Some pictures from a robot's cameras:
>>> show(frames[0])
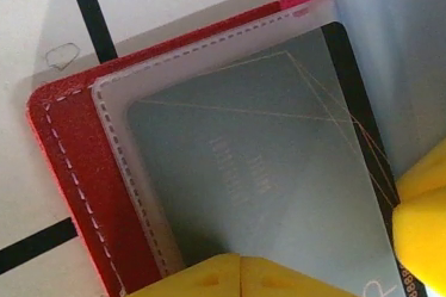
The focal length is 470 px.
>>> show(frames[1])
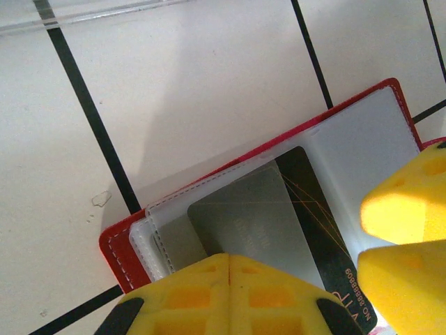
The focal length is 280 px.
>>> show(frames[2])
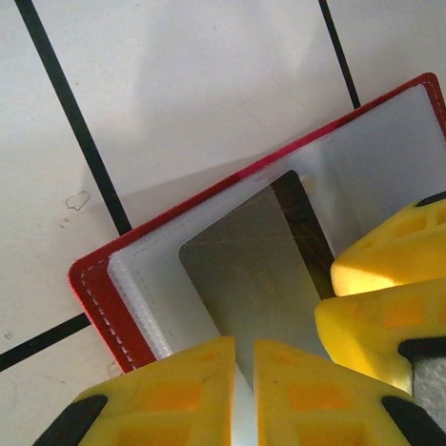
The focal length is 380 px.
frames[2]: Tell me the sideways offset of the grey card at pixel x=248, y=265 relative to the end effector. 0.2 cm to the right.
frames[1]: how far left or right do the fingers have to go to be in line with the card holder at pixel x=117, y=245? 3.5 cm to the left to line up with the card holder at pixel x=117, y=245.
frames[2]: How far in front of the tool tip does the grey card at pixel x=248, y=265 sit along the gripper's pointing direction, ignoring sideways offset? 2.5 cm.
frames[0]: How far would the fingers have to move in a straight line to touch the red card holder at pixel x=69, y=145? 4.2 cm, roughly.
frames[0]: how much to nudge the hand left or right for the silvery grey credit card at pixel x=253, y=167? It comes to 0.4 cm to the right.
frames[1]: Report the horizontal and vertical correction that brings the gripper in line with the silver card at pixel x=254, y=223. Approximately 1.0 cm to the right and 1.0 cm up.
